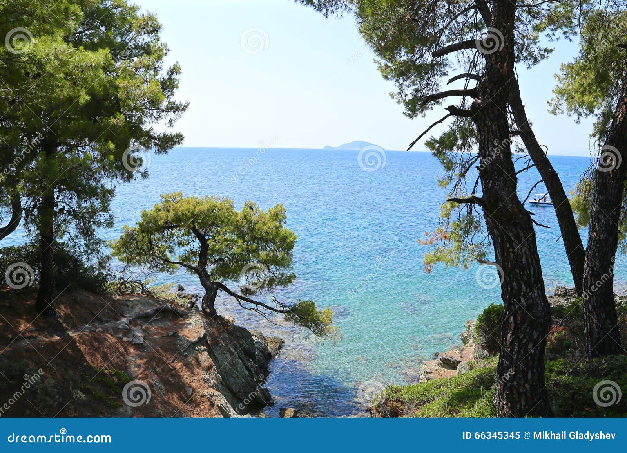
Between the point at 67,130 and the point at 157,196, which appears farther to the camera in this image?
the point at 157,196

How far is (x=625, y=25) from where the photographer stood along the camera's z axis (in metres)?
10.0

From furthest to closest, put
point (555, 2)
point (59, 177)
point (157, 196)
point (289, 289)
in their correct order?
point (157, 196) > point (289, 289) > point (555, 2) > point (59, 177)

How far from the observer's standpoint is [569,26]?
34.8ft

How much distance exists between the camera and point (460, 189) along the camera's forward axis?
10977 millimetres

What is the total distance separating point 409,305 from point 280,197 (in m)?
40.3

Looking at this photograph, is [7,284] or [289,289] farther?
[289,289]

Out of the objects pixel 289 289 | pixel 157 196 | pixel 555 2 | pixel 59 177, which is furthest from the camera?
pixel 157 196

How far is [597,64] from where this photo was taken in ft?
36.2

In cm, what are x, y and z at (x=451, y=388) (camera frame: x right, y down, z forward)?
(330, 388, 986)

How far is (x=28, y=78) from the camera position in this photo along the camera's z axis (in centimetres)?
671

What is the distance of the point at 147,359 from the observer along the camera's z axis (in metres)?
10.7

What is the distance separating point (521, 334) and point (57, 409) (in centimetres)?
829

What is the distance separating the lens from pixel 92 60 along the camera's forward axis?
772 centimetres

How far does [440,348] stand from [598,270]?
12.4 meters

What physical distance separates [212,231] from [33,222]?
6616mm

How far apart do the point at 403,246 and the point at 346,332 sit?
17.8 m

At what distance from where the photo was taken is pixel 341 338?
666 inches

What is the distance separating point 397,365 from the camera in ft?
57.8

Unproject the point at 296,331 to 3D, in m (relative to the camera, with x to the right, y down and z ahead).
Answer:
(-0.91, 5.48, 21.53)

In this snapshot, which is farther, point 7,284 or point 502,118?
point 7,284

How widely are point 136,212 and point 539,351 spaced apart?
4112 centimetres

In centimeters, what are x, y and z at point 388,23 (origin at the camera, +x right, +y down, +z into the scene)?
(149, -405, 819)
